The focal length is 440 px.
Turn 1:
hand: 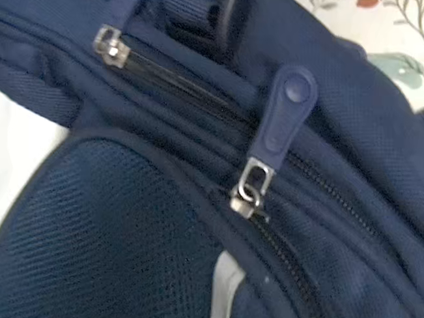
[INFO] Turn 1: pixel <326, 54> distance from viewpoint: 13.5 cm
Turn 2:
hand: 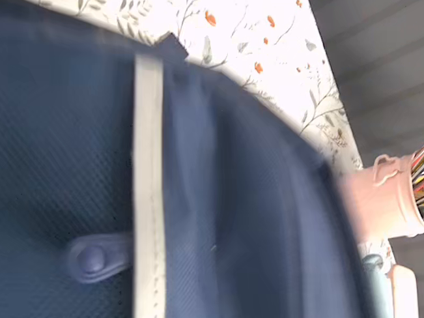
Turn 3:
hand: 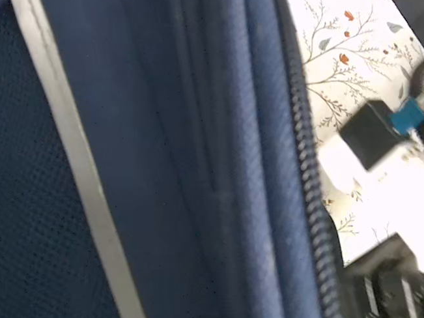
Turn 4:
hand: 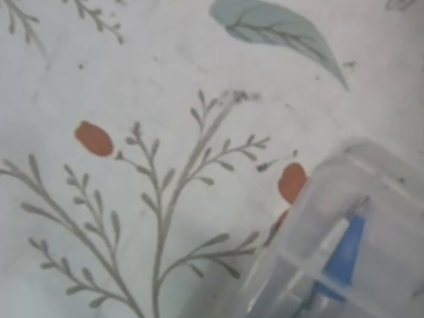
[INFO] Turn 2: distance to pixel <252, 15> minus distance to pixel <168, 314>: 41.5 cm
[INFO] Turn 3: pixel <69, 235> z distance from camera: 11.4 cm
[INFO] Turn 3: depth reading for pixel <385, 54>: 55.6 cm
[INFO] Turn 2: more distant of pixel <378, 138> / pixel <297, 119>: pixel <378, 138>
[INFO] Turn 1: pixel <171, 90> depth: 15.5 cm
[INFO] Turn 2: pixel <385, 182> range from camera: 48.7 cm
